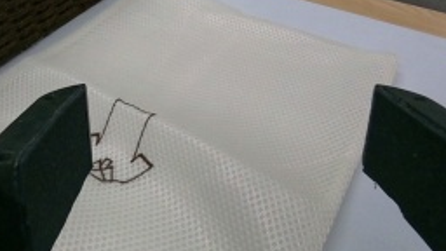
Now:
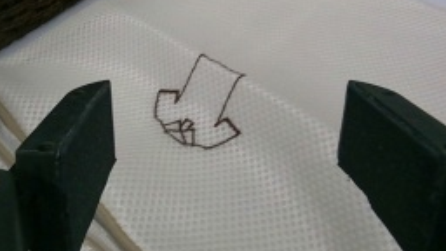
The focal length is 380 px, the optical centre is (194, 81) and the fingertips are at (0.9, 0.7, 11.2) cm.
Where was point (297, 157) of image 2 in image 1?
[201, 183]
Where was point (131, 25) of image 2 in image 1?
[56, 78]
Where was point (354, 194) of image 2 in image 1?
[251, 212]
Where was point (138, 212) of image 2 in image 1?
[58, 246]
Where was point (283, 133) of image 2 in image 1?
[188, 162]
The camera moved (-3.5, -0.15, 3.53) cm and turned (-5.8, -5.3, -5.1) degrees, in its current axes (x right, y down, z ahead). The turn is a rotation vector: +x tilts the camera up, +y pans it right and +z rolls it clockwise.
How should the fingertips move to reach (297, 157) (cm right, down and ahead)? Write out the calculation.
In image 1: (201, 183)
Lens distortion: small
Corrected for the turn = (201, 183) rotated by (5.8, 5.3, 5.1) degrees = (228, 145)
Shift in x = 228 − 297 = -69 px
Pixels from centre = 228 − 194 = 34 px
Depth = (focal length × move right − pixels from centre × move ahead) / shift = (380 × (-3.5) − 34 × 3.53) / (-69) = (-1330 − 120.02) / (-69) = -1450.02 / (-69) = 21.0 cm
Right of the camera = (x − centre x) × depth / focal length = (297 − 194) × 21.0 / 380 = 5.7 cm
Down from the camera = (y − centre y) × depth / focal length = (157 − 81) × 21.0 / 380 = 4.2 cm
From the fingertips = (right, down, depth) − fingertips = (5.7, 4.2, 21.0) − (0.9, 0.7, 11.2) = (4.8, 3.5, 9.8) cm
Between the fingers? no
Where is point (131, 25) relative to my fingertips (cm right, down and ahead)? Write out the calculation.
In image 1: (56, 78)
Lens distortion: small
Corrected for the turn = (56, 78) rotated by (5.8, 5.3, 5.1) degrees = (96, 30)
Shift in x = 96 − 131 = -35 px
Pixels from centre = 96 − 194 = -98 px
Depth = (focal length × move right − pixels from centre × move ahead) / shift = (380 × (-3.5) − (-98) × 3.53) / (-35) = (-1330 − (-345.94)) / (-35) = -984.06 / (-35) = 28.1 cm
Right of the camera = (x − centre x) × depth / focal length = (131 − 194) × 28.1 / 380 = -4.7 cm
Down from the camera = (y − centre y) × depth / focal length = (25 − 81) × 28.1 / 380 = -4.1 cm
From the fingertips = (right, down, depth) − fingertips = (-4.7, -4.1, 28.1) − (0.9, 0.7, 11.2) = (-5.6, -4.8, 16.9) cm
Between the fingers? no
